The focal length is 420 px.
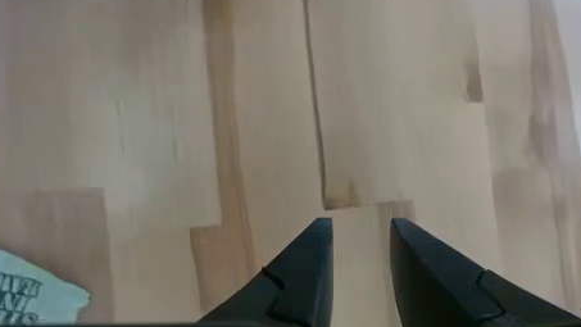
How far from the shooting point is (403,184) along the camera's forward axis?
0.191 m

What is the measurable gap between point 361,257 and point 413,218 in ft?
0.101

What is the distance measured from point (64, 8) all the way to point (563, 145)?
0.239m

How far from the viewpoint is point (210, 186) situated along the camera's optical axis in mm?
177

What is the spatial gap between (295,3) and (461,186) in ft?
0.378

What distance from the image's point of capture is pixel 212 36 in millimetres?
181

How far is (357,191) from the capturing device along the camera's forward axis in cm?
18.7

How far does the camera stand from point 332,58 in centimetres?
18.9

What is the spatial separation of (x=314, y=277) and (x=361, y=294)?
122 millimetres

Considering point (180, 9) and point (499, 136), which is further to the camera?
point (499, 136)

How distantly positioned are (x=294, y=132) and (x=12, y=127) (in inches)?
4.21

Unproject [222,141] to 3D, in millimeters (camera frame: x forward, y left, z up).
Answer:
(179, 28, 9)

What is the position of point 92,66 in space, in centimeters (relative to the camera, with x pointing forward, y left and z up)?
(17.2, 7.7, 3.8)

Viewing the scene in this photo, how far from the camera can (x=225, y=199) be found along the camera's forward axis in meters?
0.178

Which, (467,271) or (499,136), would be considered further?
(499,136)

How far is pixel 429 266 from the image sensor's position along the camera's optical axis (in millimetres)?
75

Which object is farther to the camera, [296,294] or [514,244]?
[514,244]

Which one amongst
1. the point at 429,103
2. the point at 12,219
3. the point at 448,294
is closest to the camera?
the point at 448,294

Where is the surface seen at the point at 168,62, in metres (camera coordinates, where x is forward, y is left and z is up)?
(0.177, 0.049, 0.041)

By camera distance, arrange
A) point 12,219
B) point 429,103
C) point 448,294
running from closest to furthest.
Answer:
point 448,294 → point 12,219 → point 429,103

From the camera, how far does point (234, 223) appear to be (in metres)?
0.178

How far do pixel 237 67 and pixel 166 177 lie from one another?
0.055m

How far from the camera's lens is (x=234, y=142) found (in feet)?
0.589
